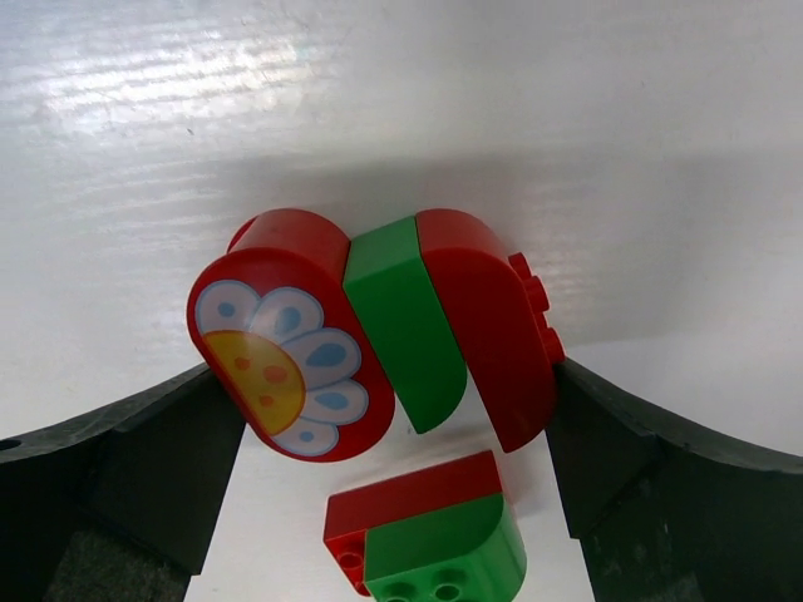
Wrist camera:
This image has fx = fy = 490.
the small green brick at <458, 552> camera range:
144 millimeters.
L/R of the small green brick at <458, 552> w.r.t. gripper:
Right.
